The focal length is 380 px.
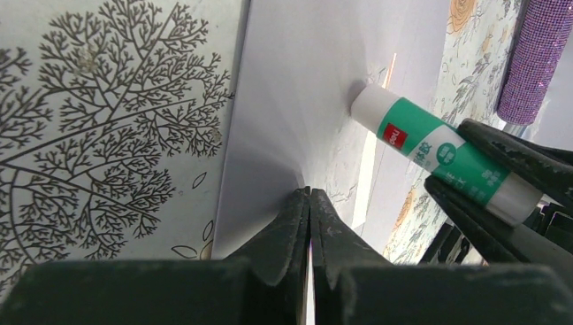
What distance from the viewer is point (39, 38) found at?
0.233ft

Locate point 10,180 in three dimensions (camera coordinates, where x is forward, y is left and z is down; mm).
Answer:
(77, 53, 3)

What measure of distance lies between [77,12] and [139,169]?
3.8 centimetres

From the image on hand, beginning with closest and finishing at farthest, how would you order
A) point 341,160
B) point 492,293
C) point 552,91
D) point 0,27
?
point 492,293 → point 0,27 → point 341,160 → point 552,91

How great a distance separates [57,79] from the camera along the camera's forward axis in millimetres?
76

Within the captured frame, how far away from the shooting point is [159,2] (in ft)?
0.276

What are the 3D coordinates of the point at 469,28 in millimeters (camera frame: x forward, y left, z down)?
(233, -118, -86)

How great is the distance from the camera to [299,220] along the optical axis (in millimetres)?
108

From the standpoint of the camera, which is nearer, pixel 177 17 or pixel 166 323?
pixel 166 323

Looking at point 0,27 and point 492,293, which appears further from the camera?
point 0,27

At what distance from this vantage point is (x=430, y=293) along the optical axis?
0.031 m

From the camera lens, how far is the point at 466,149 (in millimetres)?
127

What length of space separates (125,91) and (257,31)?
0.040 m

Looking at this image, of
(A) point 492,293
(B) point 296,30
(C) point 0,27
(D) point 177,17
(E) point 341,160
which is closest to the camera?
(A) point 492,293

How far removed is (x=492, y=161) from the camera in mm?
122

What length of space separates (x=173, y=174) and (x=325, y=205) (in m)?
0.048

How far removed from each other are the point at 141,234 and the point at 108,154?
2.6 centimetres

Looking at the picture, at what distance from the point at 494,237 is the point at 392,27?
96mm

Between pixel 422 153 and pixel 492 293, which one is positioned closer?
pixel 492 293

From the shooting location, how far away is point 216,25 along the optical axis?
9.7cm

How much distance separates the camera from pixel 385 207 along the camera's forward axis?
232mm

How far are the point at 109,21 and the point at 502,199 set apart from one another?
12.1 cm

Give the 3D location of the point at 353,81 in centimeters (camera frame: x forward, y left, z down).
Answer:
(15.2, -2.7, -3.3)
